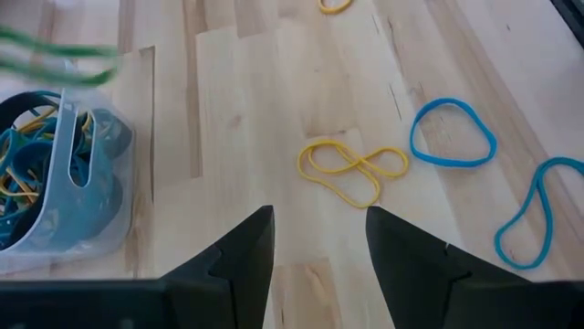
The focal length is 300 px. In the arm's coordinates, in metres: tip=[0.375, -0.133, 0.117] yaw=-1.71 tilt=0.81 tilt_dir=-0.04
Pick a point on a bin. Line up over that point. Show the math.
Bin: at (55, 184)
Where the gripper would land: (326, 261)
Error right in the image ≈ -0.152 m
Error up in the image ≈ 0.035 m
Image right, in the arm's axes = (cos(yaw), sin(yaw)) = (cos(-1.71), sin(-1.71)) = (-0.139, -0.990)
Image up, in the arm's axes = (-sin(yaw), cos(yaw)) = (0.990, -0.139)
Move = error right · image right + error up · image up = -0.152 · (-0.139, -0.990) + 0.035 · (0.990, -0.139) = (0.056, 0.146) m
Goal = tip + move = (0.375, -0.133) + (0.056, 0.146) = (0.431, 0.013) m
Length of the move = √(0.056² + 0.146²) = 0.156 m
Lined up before moving (within 0.02 m)? 0.156 ≥ 0.02, so no
